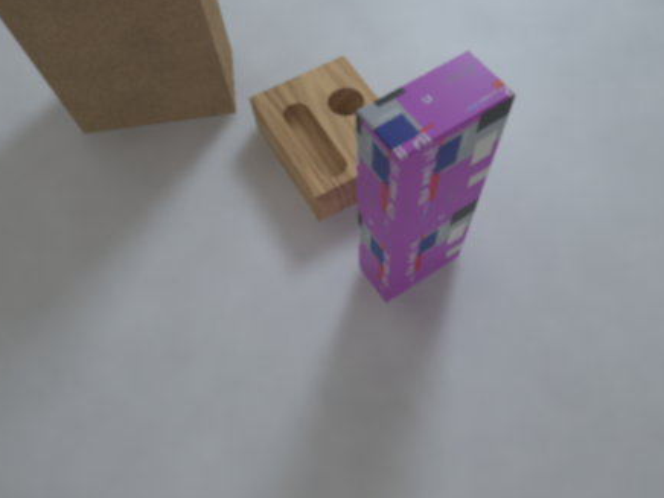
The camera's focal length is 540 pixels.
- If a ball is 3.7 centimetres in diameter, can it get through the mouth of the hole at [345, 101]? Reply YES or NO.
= NO
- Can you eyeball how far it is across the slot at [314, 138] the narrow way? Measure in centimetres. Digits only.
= 1.7
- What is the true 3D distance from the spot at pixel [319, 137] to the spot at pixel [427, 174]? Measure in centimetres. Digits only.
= 14.7
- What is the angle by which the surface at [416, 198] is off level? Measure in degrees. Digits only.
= 90
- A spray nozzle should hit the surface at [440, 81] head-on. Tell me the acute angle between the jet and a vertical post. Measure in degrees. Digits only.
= 0
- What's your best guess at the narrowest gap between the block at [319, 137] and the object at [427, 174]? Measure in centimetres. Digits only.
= 3.6
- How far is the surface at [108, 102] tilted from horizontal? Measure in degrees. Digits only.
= 90
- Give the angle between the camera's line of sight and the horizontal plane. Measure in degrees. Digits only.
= 63
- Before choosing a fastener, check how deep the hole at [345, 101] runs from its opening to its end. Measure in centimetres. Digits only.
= 1.9
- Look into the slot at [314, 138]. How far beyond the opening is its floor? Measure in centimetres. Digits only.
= 1.0
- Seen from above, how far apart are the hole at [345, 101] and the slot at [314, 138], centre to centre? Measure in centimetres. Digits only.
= 3.5
